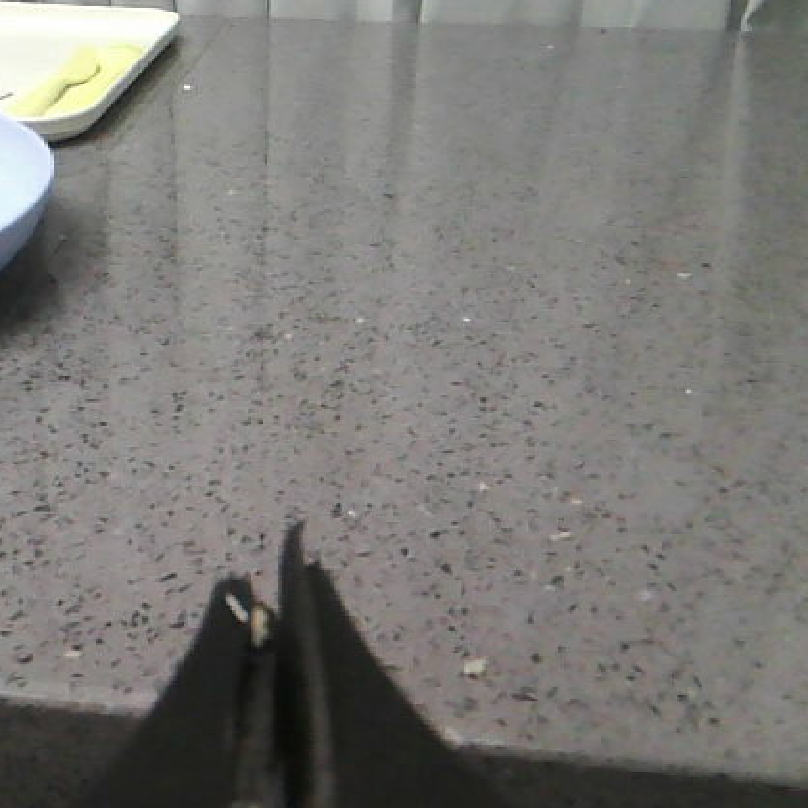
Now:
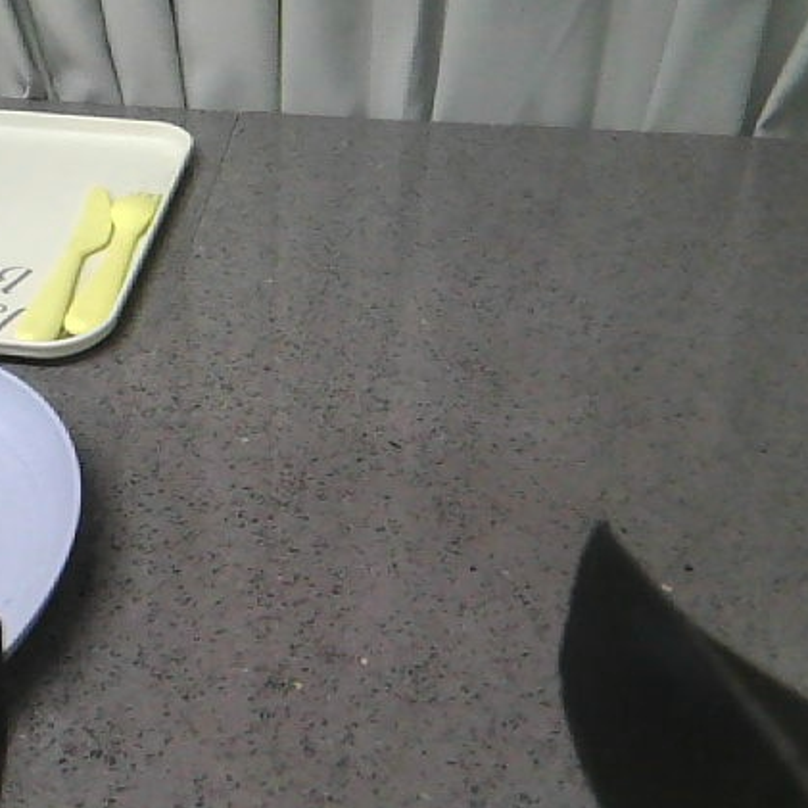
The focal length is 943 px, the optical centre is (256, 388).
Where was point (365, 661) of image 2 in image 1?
[361, 321]
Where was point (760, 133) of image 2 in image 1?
[747, 27]
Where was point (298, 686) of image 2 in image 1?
[288, 336]
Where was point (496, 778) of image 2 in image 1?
[507, 392]
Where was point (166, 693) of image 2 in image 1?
[143, 341]
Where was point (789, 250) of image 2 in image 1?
[783, 90]
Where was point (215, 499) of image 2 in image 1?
[200, 227]
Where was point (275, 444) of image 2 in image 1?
[263, 195]
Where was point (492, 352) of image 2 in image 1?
[488, 144]
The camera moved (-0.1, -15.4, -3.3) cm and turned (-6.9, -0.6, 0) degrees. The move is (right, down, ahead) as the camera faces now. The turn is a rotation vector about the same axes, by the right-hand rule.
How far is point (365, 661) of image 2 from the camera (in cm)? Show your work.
Match in image 1: (361, 321)
Lens distortion: small
With the camera's turn undone = (361, 321) rotated by (6.9, 0.6, 0) degrees = (373, 205)
Shift in y = 205 - 661 = -456 px
Pixels from centre = 205 - 388 = -183 px
Depth = (focal length · move down - pixels from centre · move ahead) / shift = (943 · (-15.4) - (-183) · (-3.3)) / (-456) = (-14522.2 - 603.9) / (-456) = -15126.1 / (-456) = 33.2 cm
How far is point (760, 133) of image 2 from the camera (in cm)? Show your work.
Match in image 1: (747, 27)
Lens distortion: small
With the camera's turn undone = (747, 27) rotated by (6.9, 0.6, 0) degrees = (788, -113)
Shift in y = -113 - 133 = -246 px
Pixels from centre = -113 - 388 = -501 px
Depth = (focal length · move down - pixels from centre · move ahead) / shift = (943 · (-15.4) - (-501) · (-3.3)) / (-246) = (-14522.2 - 1653.3) / (-246) = -16175.5 / (-246) = 65.8 cm
